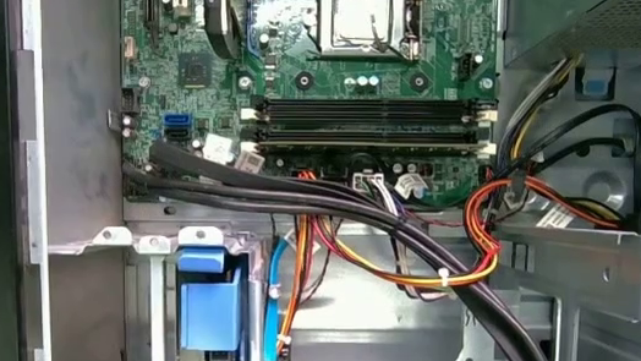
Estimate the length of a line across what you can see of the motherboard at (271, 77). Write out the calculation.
True size ≈ 24.3 cm
Opposite edges: (122, 77), (496, 77)
Size in the image = 496 - 122 = 374 px
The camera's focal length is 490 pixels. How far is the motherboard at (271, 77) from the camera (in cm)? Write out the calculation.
Depth = focal length × true size / size in the image = 490 × 24.3 / 374 = 31.8 cm
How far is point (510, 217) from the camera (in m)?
0.308
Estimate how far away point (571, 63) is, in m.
0.296
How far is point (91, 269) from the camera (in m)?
0.281
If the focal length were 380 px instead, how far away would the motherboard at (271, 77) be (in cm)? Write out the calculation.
Depth = focal length × true size / size in the image = 380 × 24.3 / 374 = 24.7 cm
